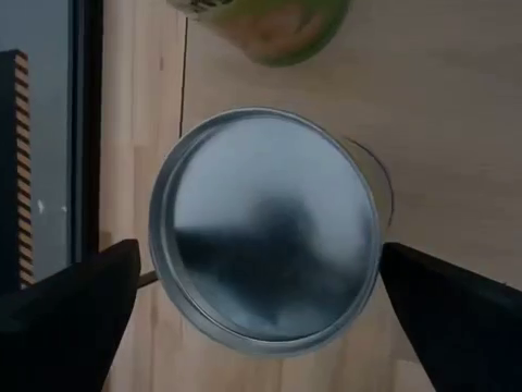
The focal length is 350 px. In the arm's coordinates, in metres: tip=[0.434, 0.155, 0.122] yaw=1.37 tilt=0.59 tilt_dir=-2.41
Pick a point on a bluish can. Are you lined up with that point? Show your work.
Bluish can: at (266, 222)
Spot straight below the gripper: (270, 260)
Error right in the image ≈ 0.001 m
Error up in the image ≈ 0.012 m
Image right, in the arm's axes = (cos(yaw), sin(yaw)) = (cos(1.37), sin(1.37)) = (0.199, 0.980)
Image up, in the arm's axes = (-sin(yaw), cos(yaw)) = (-0.980, 0.199)
Move = error right × image right + error up × image up = 0.001 × (0.199, 0.980) + 0.012 × (-0.980, 0.199) = (-0.012, 0.003) m
Target = tip + move = (0.434, 0.155) + (-0.012, 0.003) = (0.422, 0.158) m
Length of the move = √((-0.012)² + 0.003²) = 0.012 m
Lined up (within 0.02 m)? 0.012 < 0.02, so yes
